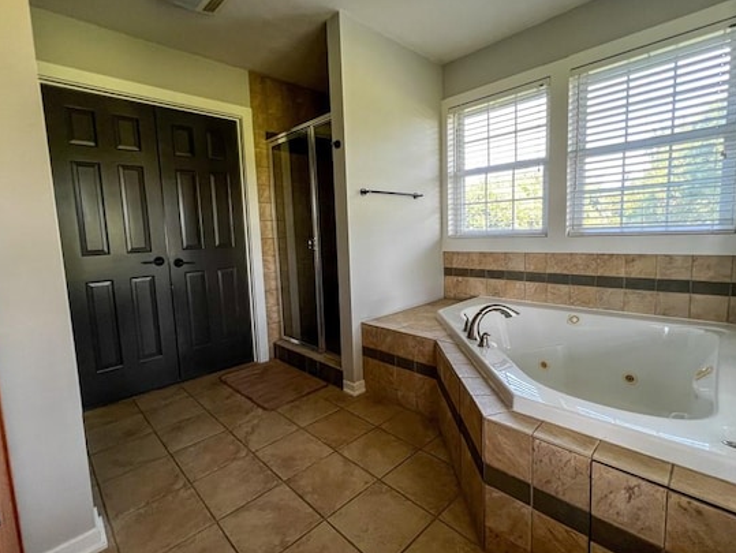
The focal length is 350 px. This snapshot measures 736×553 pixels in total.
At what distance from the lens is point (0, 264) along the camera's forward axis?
40.1 inches

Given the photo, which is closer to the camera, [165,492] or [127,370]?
[165,492]

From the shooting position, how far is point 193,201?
8.28 feet

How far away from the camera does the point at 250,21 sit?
2.10 m

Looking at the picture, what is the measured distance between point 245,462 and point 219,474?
12 centimetres

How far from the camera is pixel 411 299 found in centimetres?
276

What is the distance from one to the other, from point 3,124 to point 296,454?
66.7 inches

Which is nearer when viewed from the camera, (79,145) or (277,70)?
(79,145)

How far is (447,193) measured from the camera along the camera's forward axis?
9.59 ft

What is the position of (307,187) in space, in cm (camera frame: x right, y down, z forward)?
(-48, -70, 272)

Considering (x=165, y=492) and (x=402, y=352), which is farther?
(x=402, y=352)

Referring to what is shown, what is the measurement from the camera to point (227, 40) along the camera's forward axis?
2.30m

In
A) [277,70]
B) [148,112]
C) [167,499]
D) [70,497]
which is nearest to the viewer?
[70,497]

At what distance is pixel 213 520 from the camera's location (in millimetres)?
1364

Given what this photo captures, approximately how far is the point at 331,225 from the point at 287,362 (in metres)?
1.20

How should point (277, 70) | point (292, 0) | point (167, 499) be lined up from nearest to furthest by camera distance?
point (167, 499), point (292, 0), point (277, 70)

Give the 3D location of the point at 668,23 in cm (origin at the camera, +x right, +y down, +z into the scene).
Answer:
(162, -137, 190)

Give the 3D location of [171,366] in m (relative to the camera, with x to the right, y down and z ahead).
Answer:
(-1.43, 0.65, 2.50)

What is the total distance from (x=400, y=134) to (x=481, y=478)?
7.18 feet

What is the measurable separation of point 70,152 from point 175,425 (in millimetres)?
1734

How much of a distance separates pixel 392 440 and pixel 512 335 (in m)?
1.03

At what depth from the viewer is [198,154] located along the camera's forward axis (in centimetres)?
252

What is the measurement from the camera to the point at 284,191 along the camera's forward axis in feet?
9.57
